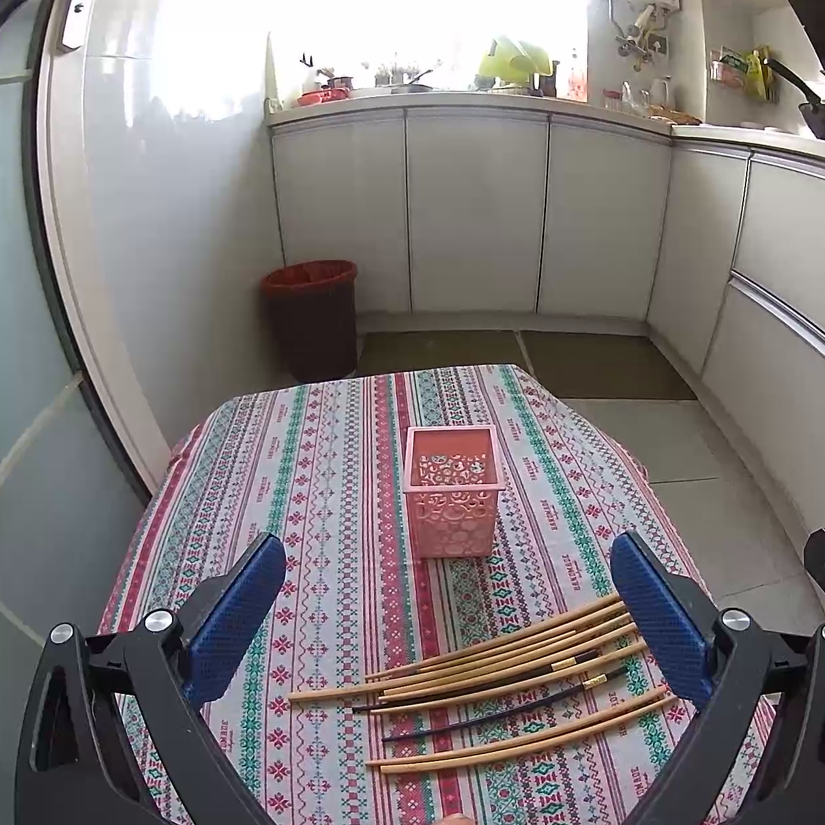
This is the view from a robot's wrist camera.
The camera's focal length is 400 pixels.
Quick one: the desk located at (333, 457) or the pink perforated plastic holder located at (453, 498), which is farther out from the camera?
desk
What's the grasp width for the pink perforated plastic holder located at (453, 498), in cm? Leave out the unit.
7.4
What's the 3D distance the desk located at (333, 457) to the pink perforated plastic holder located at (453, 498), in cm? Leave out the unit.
22.2
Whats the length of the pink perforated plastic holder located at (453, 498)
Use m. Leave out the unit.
0.123
